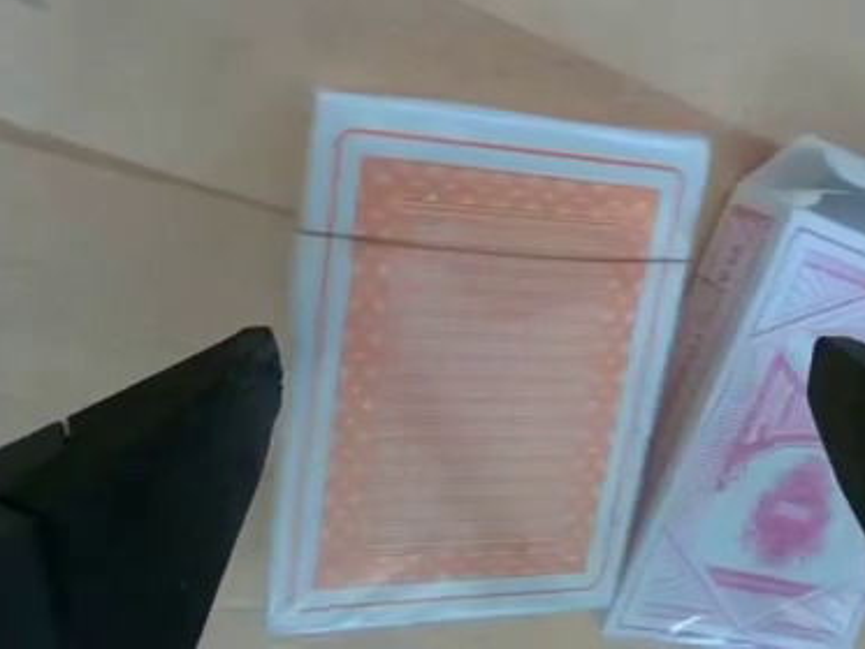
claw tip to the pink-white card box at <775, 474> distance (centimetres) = 7.2
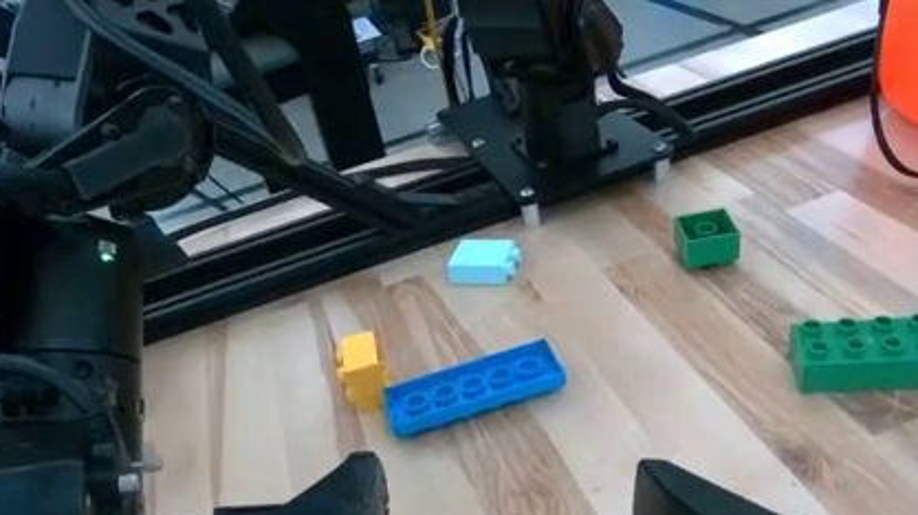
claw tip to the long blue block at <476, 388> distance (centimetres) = 27.8
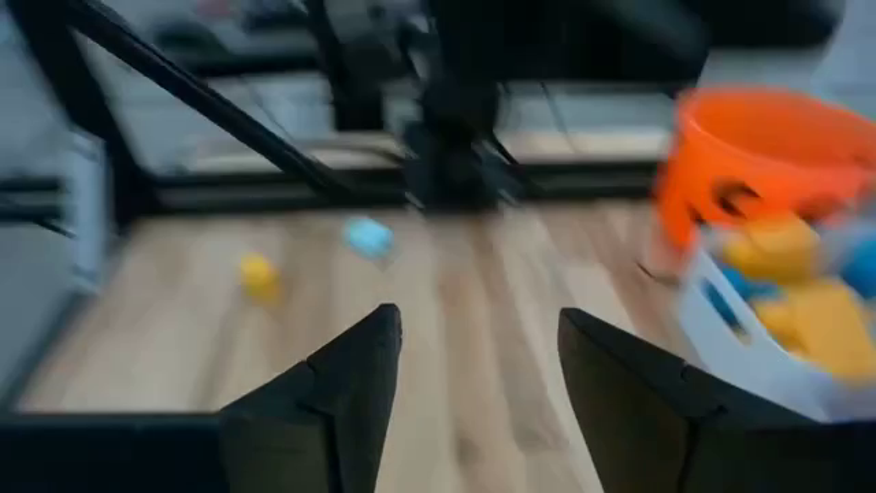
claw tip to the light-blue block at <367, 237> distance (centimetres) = 36.3
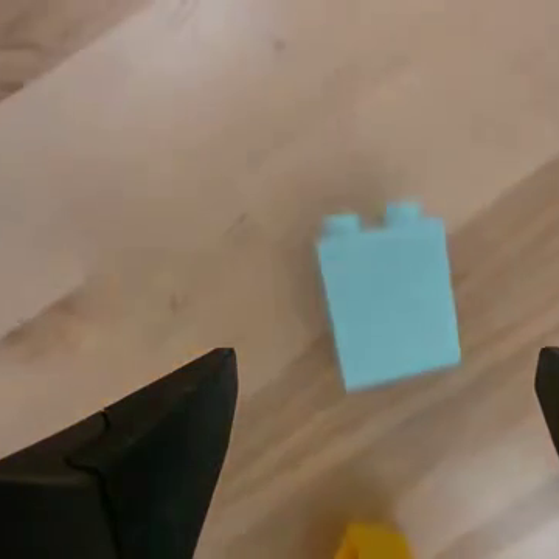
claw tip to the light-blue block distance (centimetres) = 2.1
